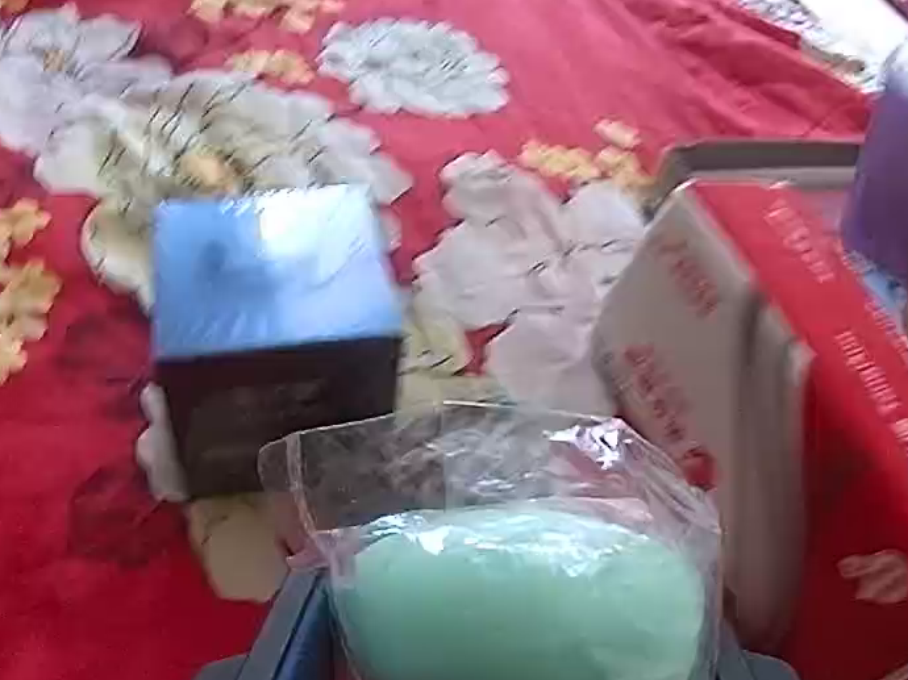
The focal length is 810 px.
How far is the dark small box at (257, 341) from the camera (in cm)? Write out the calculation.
True span ≈ 7.2 cm
Opposite edges: (154, 351), (402, 329)
Span in the image = √((402 - 154)² + (351 - 329)²) = 249 px
Distance = focal length × true span / span in the image = 810 × 7.2 / 249 = 23.4 cm
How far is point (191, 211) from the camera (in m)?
0.25
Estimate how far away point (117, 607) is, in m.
0.22
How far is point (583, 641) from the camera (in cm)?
8.9
